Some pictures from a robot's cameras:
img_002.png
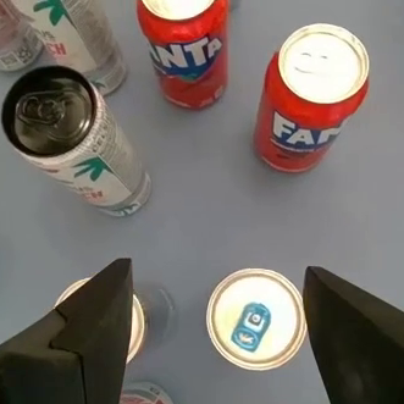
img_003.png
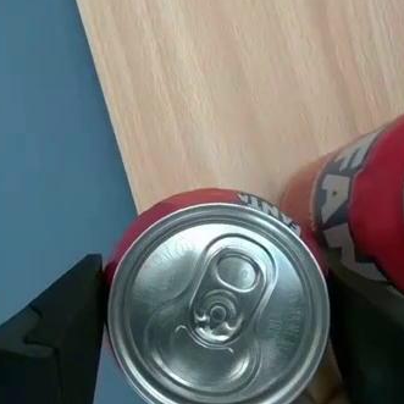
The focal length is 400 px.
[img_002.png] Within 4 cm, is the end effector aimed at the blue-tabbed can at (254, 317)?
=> no
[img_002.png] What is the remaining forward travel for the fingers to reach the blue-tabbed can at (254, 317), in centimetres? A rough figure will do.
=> Looking down the gripper's axis, the fingertips are behind the blue-tabbed can at (254, 317) by 8 cm.
